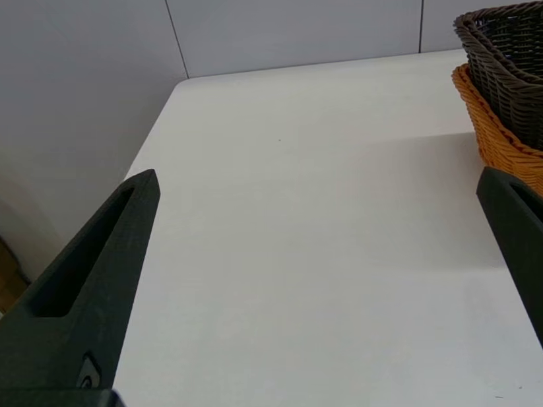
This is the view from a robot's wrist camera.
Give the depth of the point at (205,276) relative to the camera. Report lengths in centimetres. 39.1 centimetres.
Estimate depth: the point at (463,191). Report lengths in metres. 0.425 metres.
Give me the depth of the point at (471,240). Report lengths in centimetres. 37.5 centimetres.
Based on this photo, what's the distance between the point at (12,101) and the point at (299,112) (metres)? 0.537 metres.
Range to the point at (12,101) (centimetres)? 77.7 centimetres.
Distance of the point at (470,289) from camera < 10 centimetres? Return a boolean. False
